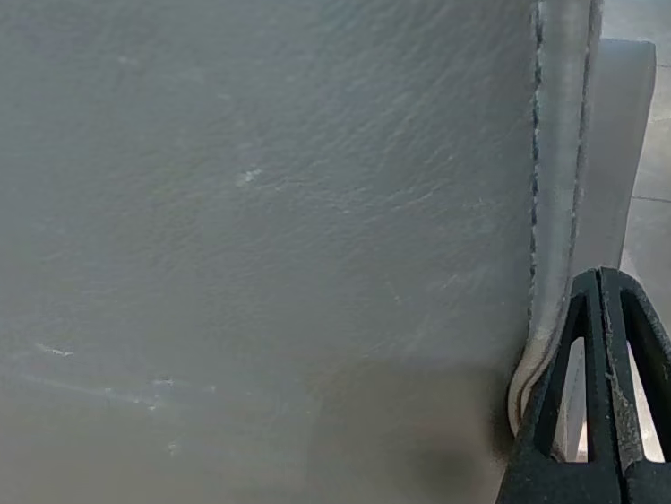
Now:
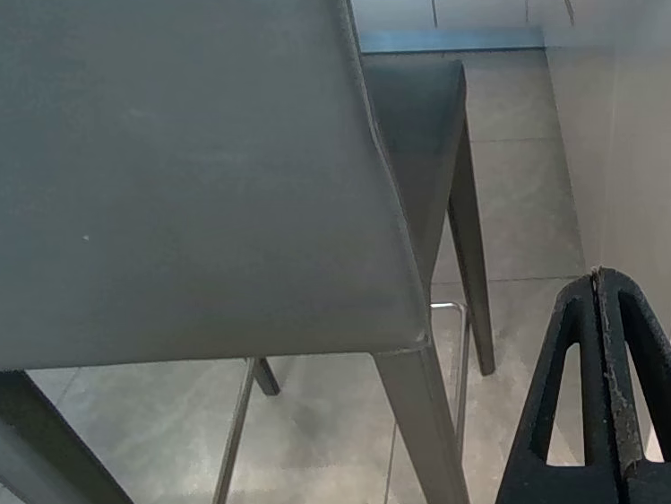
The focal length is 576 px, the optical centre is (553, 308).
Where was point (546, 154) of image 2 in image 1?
out of view
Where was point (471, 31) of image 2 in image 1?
out of view
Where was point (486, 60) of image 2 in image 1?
out of view
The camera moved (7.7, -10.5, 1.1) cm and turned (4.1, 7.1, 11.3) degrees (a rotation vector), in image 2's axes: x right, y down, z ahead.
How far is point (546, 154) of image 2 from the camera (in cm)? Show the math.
In image 1: out of view, so can't triangulate
Depth ~ 165.9 cm
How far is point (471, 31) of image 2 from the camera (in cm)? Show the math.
In image 1: out of view, so can't triangulate
Depth ~ 205.3 cm
